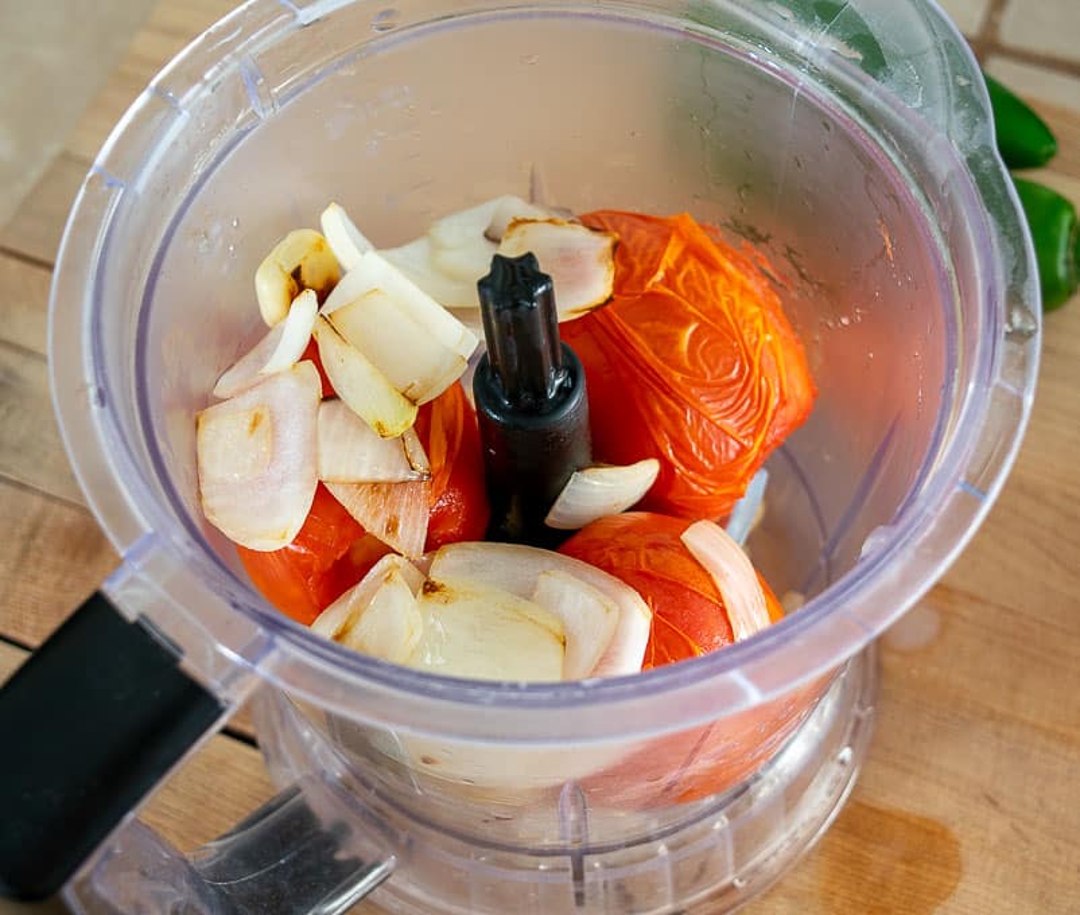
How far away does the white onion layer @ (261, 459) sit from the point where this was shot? 361 mm
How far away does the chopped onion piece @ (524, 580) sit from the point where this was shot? 361 mm
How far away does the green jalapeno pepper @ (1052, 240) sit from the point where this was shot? 464 mm
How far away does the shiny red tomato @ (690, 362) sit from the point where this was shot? 394 mm
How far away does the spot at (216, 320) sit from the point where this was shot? 389 mm
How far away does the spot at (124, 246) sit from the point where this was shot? 349 mm
